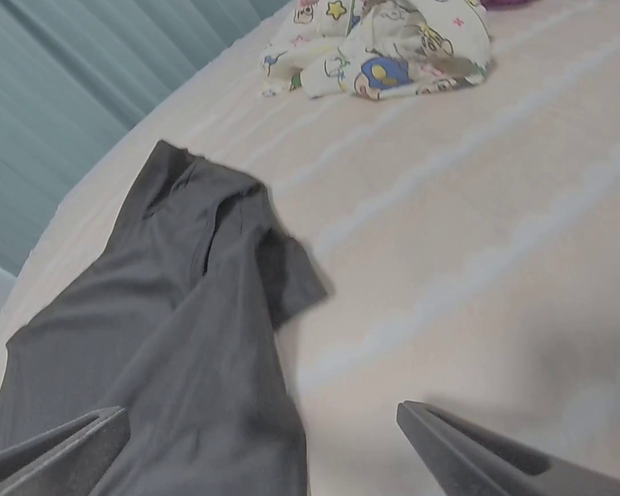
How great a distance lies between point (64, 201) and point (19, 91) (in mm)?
717

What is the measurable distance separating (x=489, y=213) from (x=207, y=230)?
0.205 meters

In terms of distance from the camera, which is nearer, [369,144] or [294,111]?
[369,144]

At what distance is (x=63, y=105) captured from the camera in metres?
1.150

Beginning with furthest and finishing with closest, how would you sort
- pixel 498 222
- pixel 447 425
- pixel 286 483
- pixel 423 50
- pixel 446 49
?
pixel 423 50 > pixel 446 49 > pixel 498 222 > pixel 286 483 > pixel 447 425

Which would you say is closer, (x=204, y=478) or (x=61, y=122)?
(x=204, y=478)

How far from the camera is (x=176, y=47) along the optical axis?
1189 millimetres

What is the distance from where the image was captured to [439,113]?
0.209m

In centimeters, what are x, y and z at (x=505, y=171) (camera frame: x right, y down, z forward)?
(11.3, -4.4, 15.6)

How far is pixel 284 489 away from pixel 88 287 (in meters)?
0.361

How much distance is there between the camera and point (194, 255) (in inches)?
9.13

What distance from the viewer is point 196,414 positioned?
142 mm

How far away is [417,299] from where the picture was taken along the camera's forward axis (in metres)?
0.140

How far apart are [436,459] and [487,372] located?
0.167ft

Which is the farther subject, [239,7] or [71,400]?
[239,7]

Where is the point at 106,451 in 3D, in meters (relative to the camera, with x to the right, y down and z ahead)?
(-0.057, 0.060, 0.062)

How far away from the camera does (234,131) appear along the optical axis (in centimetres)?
37.5

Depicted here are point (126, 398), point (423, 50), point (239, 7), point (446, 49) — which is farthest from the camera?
point (239, 7)

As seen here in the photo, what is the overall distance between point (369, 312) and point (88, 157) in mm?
1892

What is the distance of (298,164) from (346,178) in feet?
0.188

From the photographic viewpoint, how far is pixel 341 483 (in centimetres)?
10.4

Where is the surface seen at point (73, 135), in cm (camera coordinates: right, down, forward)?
(-130.1, -66.3, 127.4)

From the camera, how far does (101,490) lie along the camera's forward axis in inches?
5.03
